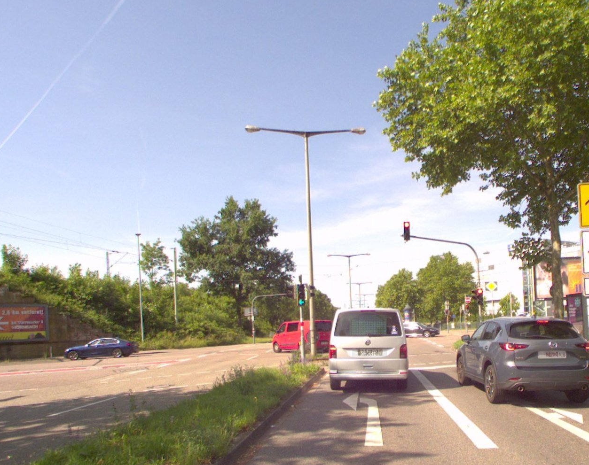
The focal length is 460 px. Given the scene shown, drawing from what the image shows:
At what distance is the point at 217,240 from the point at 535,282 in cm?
5301

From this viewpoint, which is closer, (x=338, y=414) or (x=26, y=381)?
(x=338, y=414)

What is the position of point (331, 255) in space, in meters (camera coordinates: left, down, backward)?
(-4.86, 2.76, -56.56)

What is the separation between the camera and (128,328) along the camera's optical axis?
1703 inches

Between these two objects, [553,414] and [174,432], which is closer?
[174,432]

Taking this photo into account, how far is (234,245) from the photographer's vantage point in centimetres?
6896

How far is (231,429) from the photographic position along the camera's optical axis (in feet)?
17.8

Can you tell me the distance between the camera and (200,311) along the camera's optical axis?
59726mm

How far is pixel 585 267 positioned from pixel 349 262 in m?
45.6

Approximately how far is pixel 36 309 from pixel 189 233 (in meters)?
34.1

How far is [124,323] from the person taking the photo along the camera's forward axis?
4324 centimetres

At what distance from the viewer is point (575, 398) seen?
7.56 meters

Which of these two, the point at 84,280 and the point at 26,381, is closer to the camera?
the point at 26,381

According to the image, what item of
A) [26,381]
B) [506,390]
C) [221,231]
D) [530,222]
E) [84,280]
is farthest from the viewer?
[221,231]

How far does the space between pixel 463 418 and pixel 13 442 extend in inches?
272

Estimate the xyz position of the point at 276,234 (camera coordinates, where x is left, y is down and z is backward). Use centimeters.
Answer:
(244, 49, -7508)

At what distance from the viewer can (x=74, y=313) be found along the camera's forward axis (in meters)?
40.1

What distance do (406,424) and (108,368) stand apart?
68.4 ft

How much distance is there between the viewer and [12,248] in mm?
42671

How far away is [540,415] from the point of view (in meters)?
6.49

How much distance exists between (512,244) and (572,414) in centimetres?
983

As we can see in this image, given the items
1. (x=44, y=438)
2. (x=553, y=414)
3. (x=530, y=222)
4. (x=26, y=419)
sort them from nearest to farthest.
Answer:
(x=553, y=414) < (x=44, y=438) < (x=26, y=419) < (x=530, y=222)

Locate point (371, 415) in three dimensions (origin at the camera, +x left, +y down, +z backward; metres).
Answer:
(-1.27, 2.96, -7.08)
